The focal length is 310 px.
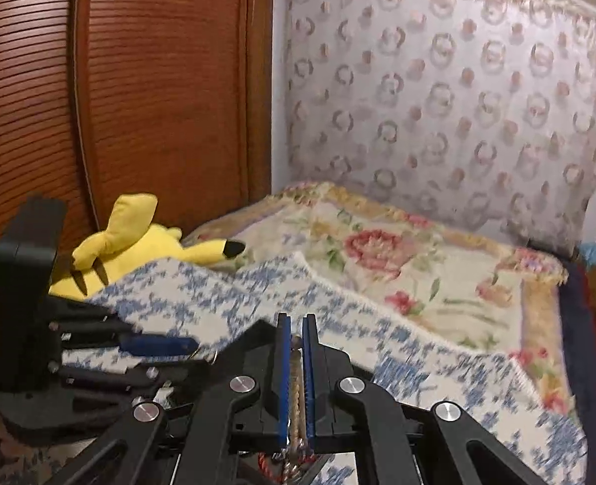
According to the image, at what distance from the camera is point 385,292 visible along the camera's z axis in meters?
0.86

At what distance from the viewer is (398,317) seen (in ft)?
2.47

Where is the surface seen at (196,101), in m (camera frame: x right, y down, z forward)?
(-0.370, -0.515, 0.997)

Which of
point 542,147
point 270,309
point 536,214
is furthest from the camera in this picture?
point 536,214

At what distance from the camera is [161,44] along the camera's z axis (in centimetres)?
77.5

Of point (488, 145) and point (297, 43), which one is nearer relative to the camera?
point (488, 145)

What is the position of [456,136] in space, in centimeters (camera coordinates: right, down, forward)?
(97.5, -65.9, 164.0)

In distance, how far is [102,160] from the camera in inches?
29.49

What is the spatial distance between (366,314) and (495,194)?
4.825ft

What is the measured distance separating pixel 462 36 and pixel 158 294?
199.3 cm

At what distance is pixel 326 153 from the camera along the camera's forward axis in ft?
7.04

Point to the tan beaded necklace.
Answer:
[297,391]

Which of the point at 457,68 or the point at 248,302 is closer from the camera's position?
the point at 248,302

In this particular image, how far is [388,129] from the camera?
1.84 metres

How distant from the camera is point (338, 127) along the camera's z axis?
2.02 metres

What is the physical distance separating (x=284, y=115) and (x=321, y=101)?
33.8cm

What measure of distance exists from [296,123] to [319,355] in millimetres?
2275

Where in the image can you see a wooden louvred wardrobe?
(49, 86)

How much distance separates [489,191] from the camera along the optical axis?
165.6 cm
